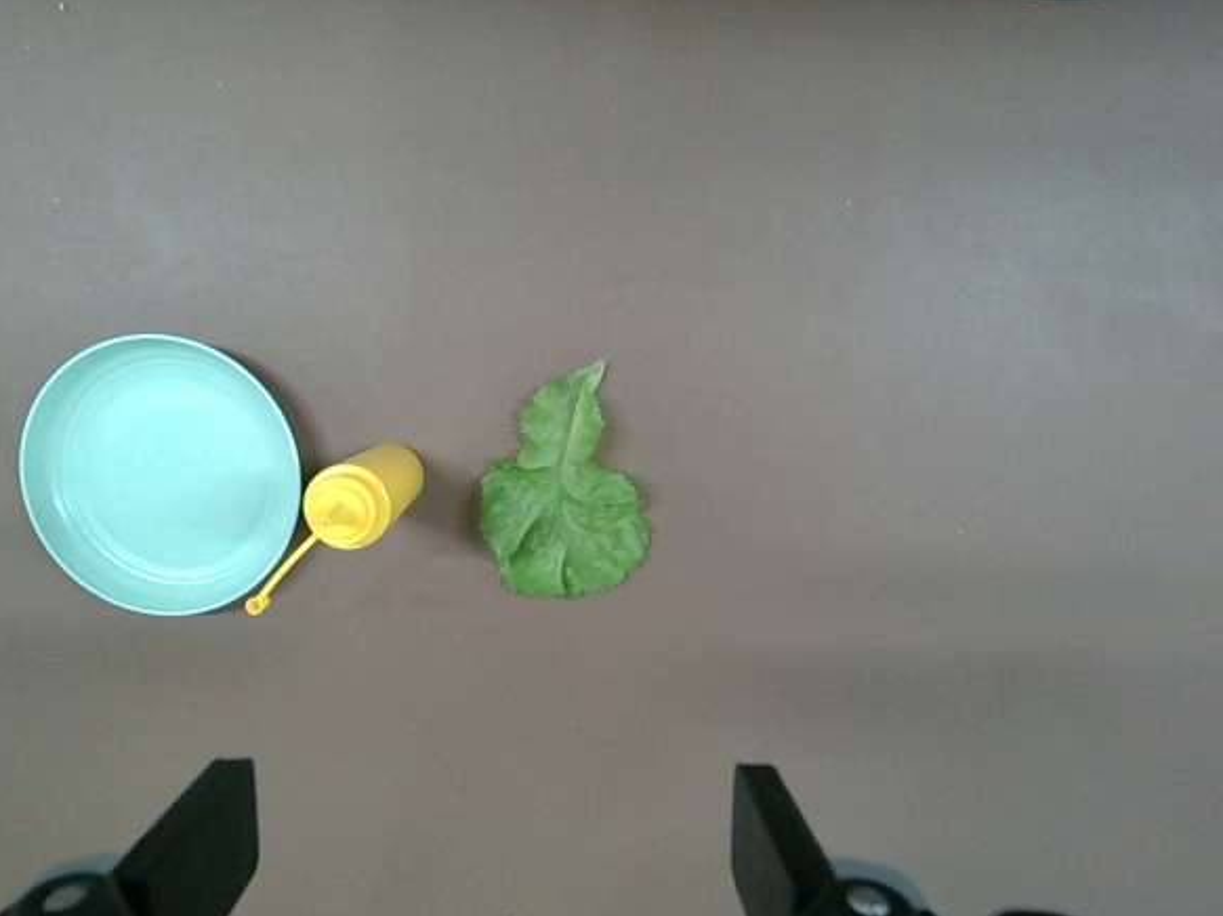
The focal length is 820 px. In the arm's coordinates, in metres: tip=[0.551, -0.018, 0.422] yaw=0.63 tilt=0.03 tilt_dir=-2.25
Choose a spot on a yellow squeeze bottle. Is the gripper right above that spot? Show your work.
Yellow squeeze bottle: pixel (356, 494)
Spot straight below the gripper: (551, 499)
Offset right in the picture ≈ -0.100 m
Offset up in the picture ≈ 0.024 m
Picture right, in the arm's axes = (cos(yaw), sin(yaw)) = (cos(0.63), sin(0.63)) = (0.808, 0.589)
Picture up, in the arm's axes = (-sin(yaw), cos(yaw)) = (-0.589, 0.808)
Move = offset right · picture right + offset up · picture up = -0.100 · (0.808, 0.589) + 0.024 · (-0.589, 0.808) = (-0.095, -0.040) m
Goal = tip + move = (0.551, -0.018) + (-0.095, -0.040) = (0.456, -0.058) m
Distance to move = √((-0.095)² + (-0.040)²) = 0.103 m
Lined up (within 0.02 m)? 0.103 ≥ 0.02, so no
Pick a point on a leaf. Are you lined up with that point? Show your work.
Leaf: pixel (566, 530)
Spot straight below the gripper: (551, 499)
Offset right in the picture ≈ 0.010 m
Offset up in the picture ≈ -0.022 m
Picture right, in the arm's axes = (cos(yaw), sin(yaw)) = (cos(0.63), sin(0.63)) = (0.808, 0.589)
Picture up, in the arm's axes = (-sin(yaw), cos(yaw)) = (-0.589, 0.808)
Move = offset right · picture right + offset up · picture up = 0.010 · (0.808, 0.589) + (-0.022) · (-0.589, 0.808) = (0.021, -0.012) m
Goal = tip + move = (0.551, -0.018) + (0.021, -0.012) = (0.572, -0.030) m
Distance to move = √(0.021² + (-0.012)²) = 0.024 m
Lined up (within 0.02 m)? 0.024 ≥ 0.02, so no
